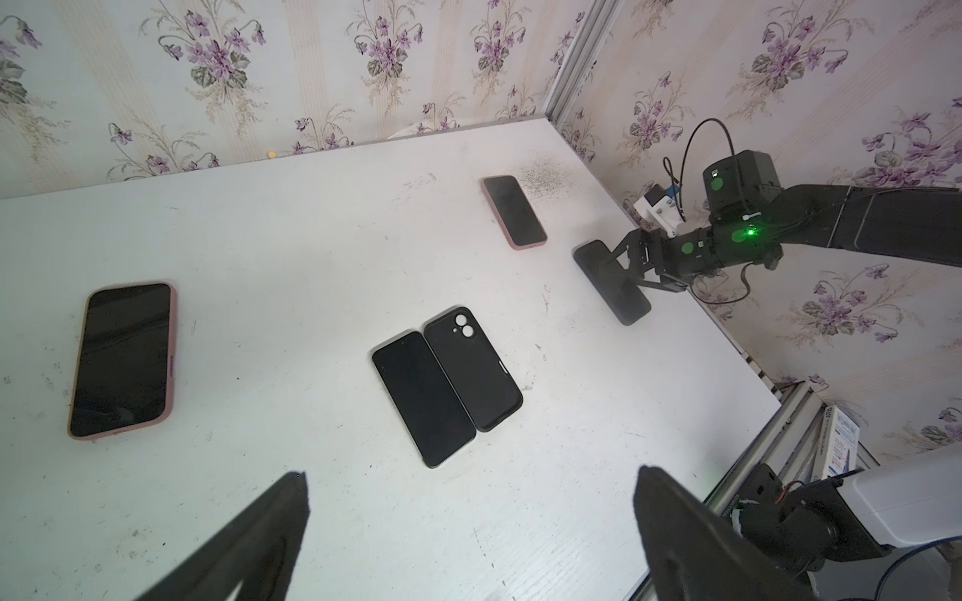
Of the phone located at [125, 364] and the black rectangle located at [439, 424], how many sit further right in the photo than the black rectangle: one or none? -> None
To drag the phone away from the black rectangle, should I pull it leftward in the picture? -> Yes
